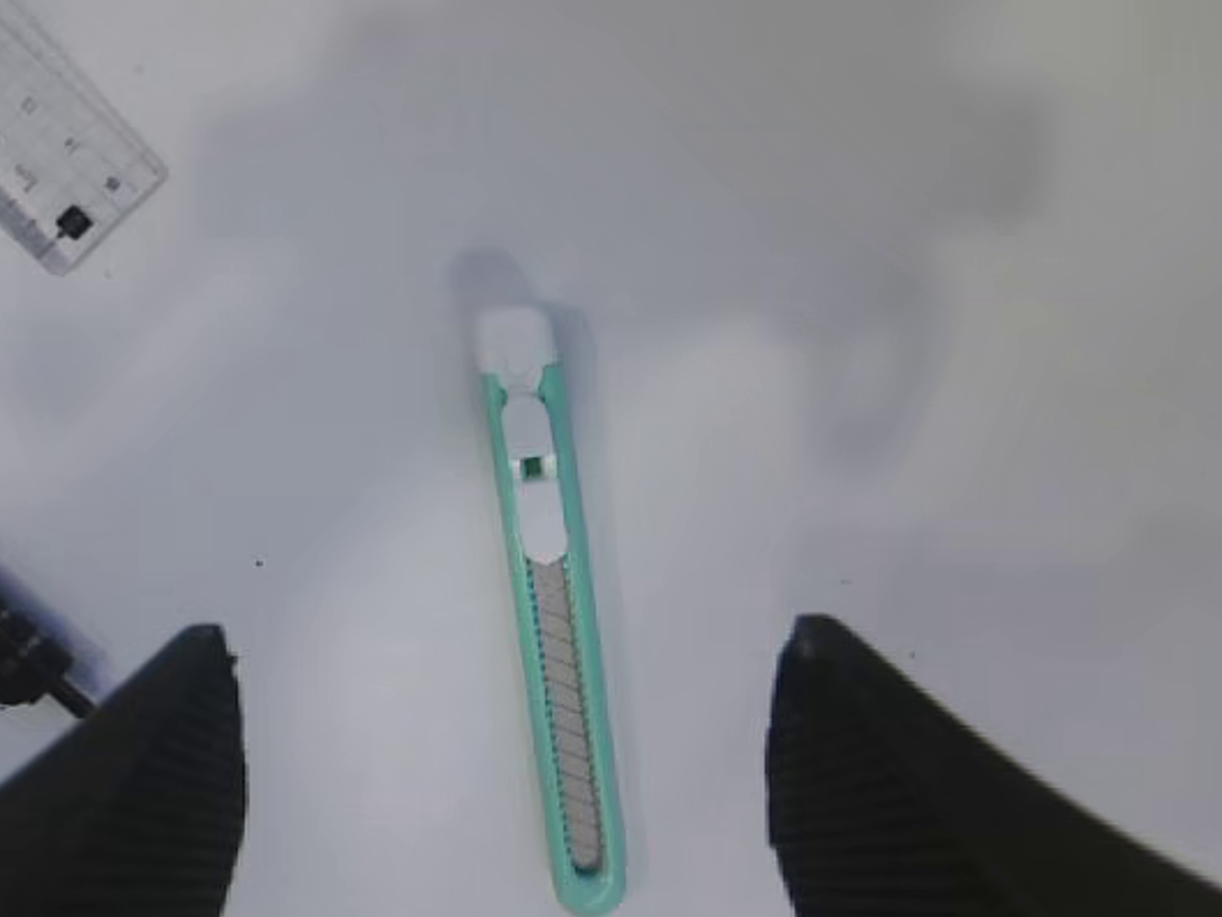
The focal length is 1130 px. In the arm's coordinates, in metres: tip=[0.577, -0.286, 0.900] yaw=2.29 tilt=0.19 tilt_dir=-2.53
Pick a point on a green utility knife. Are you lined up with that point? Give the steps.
Green utility knife: at (516, 349)
Going straight down, the gripper lands at: (480, 428)
Offset right in the image ≈ 0.007 m
Offset up in the image ≈ 0.015 m
Image right, in the arm's axes = (cos(yaw), sin(yaw)) = (cos(2.29), sin(2.29)) = (-0.659, 0.752)
Image up, in the arm's axes = (-sin(yaw), cos(yaw)) = (-0.752, -0.659)
Move = offset right × image right + offset up × image up = 0.007 × (-0.659, 0.752) + 0.015 × (-0.752, -0.659) = (-0.016, -0.005) m
Target = tip + move = (0.577, -0.286) + (-0.016, -0.005) = (0.561, -0.291) m
Distance to move = √((-0.016)² + (-0.005)²) = 0.017 m
Lined up (within 0.02 m)? 0.017 < 0.02, so yes
